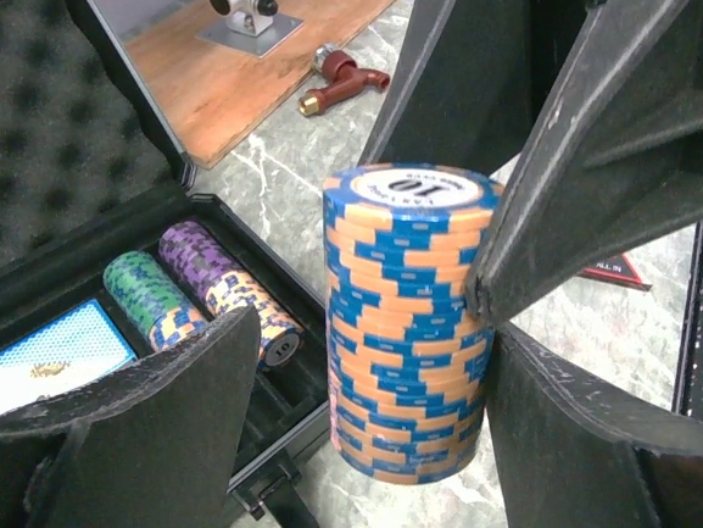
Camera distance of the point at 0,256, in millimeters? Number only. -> 390
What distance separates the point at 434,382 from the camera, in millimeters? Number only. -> 109
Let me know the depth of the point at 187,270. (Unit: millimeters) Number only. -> 399
